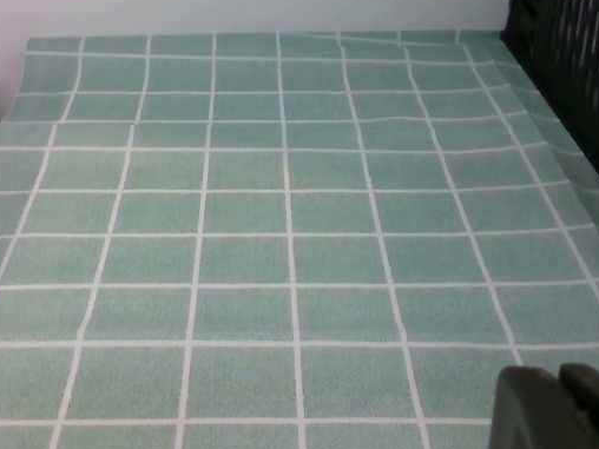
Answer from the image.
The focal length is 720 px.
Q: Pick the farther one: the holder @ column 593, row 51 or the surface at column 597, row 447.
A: The holder @ column 593, row 51.
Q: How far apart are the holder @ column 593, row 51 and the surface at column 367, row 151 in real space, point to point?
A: 15 cm.
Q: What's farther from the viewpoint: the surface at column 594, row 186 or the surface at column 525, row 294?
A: The surface at column 594, row 186.
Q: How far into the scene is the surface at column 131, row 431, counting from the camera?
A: 29 cm.
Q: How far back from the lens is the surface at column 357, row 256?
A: 37 cm.
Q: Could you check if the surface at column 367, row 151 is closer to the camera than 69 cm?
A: Yes.
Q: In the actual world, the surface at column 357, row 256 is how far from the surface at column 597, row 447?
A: 29 cm.
